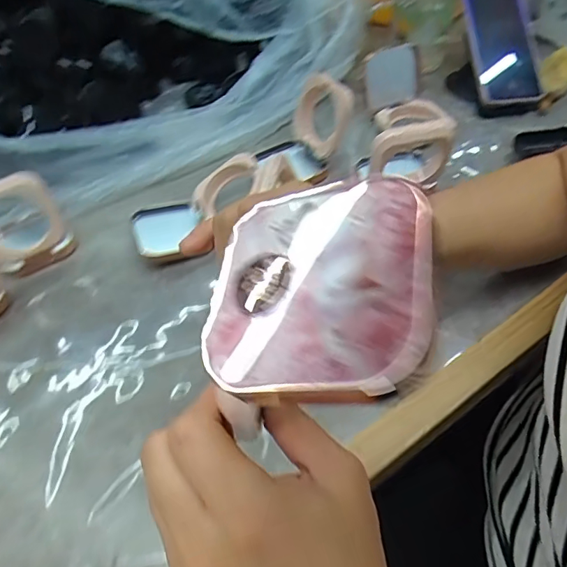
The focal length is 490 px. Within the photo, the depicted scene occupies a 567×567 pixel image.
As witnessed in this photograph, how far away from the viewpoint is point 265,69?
602 mm

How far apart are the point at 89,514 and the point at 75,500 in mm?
17

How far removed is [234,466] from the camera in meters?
0.176

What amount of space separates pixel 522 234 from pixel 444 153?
0.135m

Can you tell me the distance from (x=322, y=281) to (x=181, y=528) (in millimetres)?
102

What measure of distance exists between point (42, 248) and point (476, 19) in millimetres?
569

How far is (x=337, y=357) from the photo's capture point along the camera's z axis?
5.64 inches

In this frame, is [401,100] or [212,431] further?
[401,100]

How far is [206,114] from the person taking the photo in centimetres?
54.9

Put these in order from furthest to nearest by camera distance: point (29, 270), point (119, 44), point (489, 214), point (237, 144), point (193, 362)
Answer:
point (119, 44), point (237, 144), point (29, 270), point (193, 362), point (489, 214)

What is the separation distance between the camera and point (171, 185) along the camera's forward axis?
0.572 m

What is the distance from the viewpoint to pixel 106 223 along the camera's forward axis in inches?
21.31

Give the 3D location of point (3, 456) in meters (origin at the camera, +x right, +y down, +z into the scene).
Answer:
(-0.210, 0.129, 0.366)

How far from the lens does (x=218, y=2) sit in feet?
2.255

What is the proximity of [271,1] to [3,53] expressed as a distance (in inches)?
14.53

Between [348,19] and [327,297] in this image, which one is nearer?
[327,297]

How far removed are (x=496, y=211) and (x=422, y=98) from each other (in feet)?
1.056

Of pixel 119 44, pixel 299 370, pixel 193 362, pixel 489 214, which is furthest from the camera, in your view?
pixel 119 44

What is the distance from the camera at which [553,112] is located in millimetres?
606

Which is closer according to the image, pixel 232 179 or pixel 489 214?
pixel 489 214

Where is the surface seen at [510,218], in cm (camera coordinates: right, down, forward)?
(16.7, -4.7, 36.0)

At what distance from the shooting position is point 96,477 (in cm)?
35.3

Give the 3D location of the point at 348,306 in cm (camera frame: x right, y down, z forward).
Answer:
(2.0, 0.7, 14.9)
